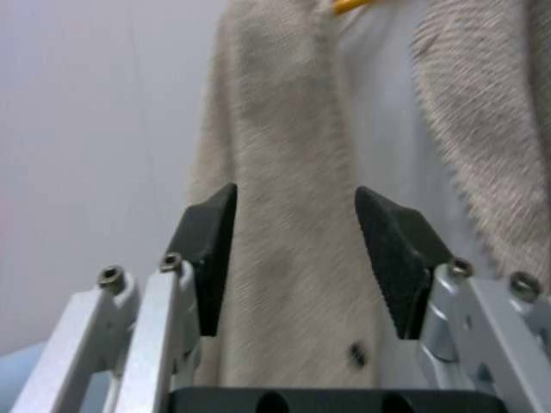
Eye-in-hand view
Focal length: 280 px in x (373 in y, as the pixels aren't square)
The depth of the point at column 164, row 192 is 63.0 centimetres.
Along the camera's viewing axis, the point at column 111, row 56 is 59.2 centimetres out.
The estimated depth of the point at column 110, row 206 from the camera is 58.5 centimetres.
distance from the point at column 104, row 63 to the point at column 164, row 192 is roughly 23.7 centimetres
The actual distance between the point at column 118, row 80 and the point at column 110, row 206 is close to 20.5 centimetres.
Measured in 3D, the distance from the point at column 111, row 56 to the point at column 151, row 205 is 25.3 centimetres.
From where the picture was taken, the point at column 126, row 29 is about 60.3 centimetres away.
